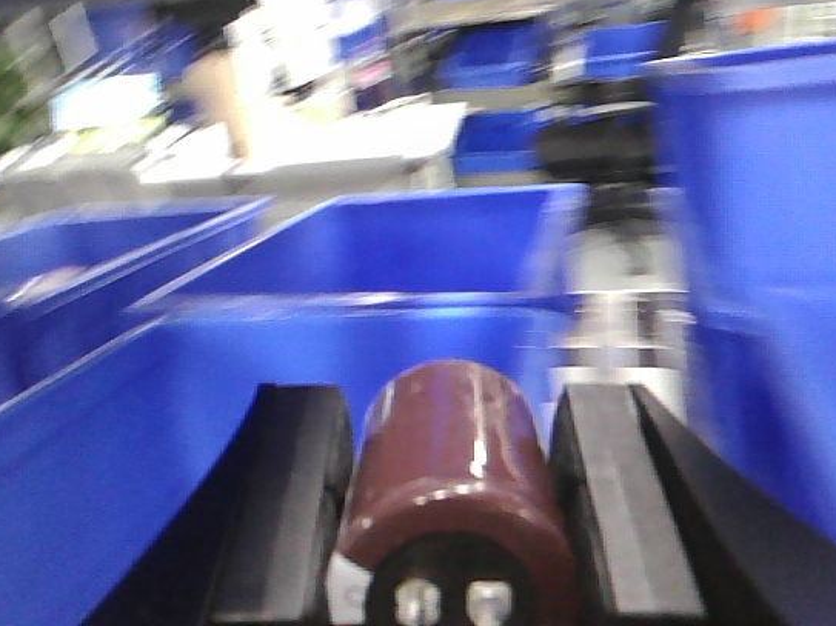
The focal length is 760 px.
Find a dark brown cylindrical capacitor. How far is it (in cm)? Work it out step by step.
Pixel: (450, 479)
Edge pixels: (350, 492), (555, 492)
Span in pixels = 555 - 350 = 205 px
Physical span: about 2.7 cm
Depth = focal length * physical span / span in pixels = 760 * 2.7 / 205 = 10.0 cm
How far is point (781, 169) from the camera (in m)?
0.505
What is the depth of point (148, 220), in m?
1.124
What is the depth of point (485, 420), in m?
0.111
